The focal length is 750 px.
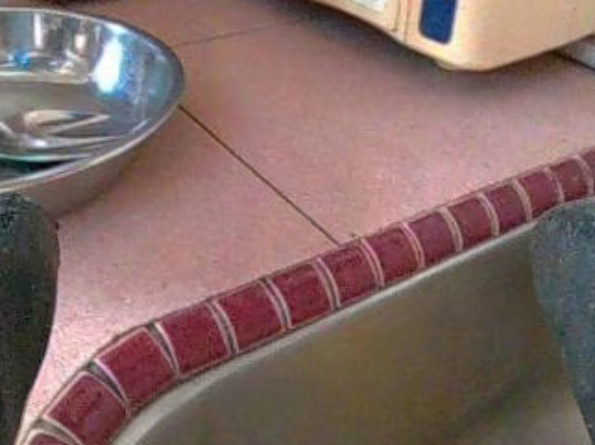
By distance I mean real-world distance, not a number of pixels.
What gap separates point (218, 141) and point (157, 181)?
3.9 centimetres

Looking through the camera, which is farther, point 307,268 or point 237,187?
point 237,187

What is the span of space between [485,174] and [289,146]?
8.0 cm

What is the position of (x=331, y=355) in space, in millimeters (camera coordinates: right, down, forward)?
(11, 45, 251)

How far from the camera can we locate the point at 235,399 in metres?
0.231

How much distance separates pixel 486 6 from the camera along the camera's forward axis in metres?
0.309

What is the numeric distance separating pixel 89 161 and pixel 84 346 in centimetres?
6.2

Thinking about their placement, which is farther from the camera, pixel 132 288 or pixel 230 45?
pixel 230 45

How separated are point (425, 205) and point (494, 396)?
11.0 centimetres

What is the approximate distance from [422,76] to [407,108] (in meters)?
0.035

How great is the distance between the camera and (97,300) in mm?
226

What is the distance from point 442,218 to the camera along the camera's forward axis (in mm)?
274

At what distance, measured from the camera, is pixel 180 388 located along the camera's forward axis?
0.708ft

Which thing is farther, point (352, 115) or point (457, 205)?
point (352, 115)

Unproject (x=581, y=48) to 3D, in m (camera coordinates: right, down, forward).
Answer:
(0.145, -0.089, 0.382)

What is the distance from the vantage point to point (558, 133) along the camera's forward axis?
12.90 inches

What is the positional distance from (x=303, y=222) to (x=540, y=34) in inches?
6.05

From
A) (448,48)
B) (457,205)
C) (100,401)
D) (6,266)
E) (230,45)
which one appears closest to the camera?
(6,266)

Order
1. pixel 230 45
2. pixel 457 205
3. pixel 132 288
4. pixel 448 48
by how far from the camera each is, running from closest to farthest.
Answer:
pixel 132 288 → pixel 457 205 → pixel 448 48 → pixel 230 45

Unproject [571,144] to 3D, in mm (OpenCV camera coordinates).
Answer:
(117, -34, 320)

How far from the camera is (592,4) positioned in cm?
34.9

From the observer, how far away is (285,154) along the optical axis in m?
0.301

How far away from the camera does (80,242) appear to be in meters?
0.247
